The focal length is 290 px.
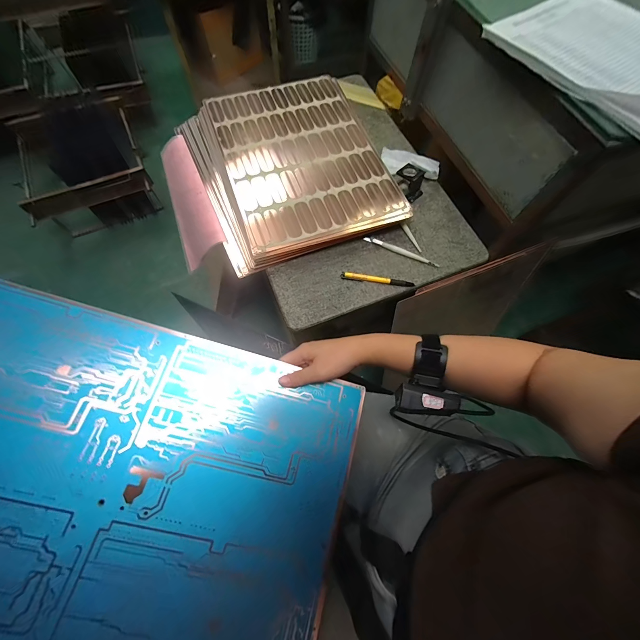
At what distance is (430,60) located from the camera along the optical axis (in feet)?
1.771

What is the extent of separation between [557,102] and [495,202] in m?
0.157

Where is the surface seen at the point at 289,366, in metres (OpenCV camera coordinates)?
(-0.042, 0.062, 0.393)

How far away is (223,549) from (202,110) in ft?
2.663

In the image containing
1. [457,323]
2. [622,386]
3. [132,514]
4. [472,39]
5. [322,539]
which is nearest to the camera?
[622,386]

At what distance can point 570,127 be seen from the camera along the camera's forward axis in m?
0.378

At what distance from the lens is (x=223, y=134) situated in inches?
24.24

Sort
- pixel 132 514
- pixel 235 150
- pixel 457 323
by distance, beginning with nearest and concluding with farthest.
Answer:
pixel 132 514 < pixel 235 150 < pixel 457 323

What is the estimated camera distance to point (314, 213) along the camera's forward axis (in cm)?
53.8

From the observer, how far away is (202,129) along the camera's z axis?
643mm

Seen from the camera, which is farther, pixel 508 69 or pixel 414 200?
pixel 414 200

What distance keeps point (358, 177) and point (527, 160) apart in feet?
0.913

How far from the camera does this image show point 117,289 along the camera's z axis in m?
1.037

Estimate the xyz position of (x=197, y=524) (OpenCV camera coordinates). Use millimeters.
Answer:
(-137, 229, 326)

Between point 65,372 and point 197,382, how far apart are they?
0.480 ft

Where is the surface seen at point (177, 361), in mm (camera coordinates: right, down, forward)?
(-180, 53, 367)

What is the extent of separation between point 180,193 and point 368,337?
1.828ft

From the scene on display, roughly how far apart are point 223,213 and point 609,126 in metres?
0.581

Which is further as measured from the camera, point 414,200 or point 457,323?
point 457,323

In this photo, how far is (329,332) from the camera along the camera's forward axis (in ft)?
2.953

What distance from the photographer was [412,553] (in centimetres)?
31.8

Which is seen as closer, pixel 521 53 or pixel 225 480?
pixel 225 480

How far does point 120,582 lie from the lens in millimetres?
299
